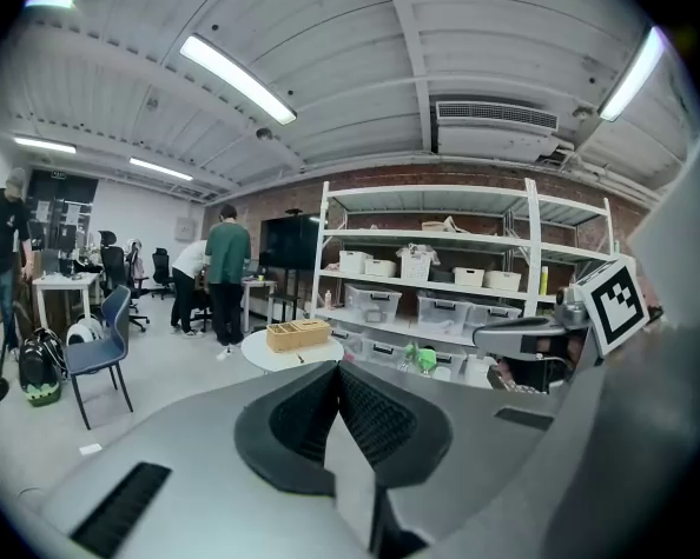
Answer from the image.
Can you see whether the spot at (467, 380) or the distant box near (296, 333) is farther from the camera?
the spot at (467, 380)
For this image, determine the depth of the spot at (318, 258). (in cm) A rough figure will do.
185 cm
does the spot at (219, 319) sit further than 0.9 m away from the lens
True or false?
true
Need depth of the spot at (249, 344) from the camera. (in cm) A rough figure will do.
75 cm
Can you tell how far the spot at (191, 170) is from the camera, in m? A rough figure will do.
2.48 m
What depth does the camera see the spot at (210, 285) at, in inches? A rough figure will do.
67 in
